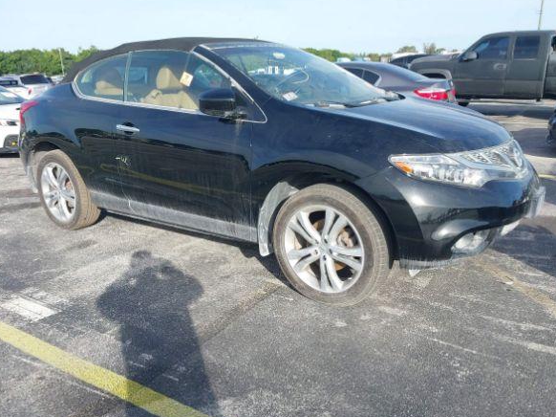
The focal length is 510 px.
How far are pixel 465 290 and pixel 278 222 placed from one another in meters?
1.39

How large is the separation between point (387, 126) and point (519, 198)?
36.1 inches

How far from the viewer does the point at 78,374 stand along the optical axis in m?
2.71

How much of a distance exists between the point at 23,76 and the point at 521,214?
21.6 meters

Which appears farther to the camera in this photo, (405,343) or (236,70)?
(236,70)

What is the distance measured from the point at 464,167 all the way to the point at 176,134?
2050 mm

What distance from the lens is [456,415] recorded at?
2332 mm

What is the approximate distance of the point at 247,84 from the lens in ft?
11.8

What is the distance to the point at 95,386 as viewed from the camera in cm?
260

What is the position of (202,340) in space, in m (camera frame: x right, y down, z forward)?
(-0.45, 0.78, 3.00)

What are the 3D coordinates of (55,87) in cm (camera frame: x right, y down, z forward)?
(-214, -116, 489)

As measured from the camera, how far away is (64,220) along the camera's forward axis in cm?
500

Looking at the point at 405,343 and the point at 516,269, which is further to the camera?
the point at 516,269

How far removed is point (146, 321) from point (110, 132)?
70.1 inches

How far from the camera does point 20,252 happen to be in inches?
179

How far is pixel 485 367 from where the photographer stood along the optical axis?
2.68m

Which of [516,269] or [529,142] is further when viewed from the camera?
[529,142]

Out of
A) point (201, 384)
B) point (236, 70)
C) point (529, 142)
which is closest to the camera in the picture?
point (201, 384)

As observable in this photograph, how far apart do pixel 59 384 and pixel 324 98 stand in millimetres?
2564

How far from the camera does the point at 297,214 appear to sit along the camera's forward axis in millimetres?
3383

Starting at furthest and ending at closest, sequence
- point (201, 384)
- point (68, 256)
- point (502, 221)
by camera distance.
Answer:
point (68, 256), point (502, 221), point (201, 384)

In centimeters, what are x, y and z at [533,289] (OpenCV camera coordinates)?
(176, 56, 354)

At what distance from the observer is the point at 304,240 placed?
11.6ft
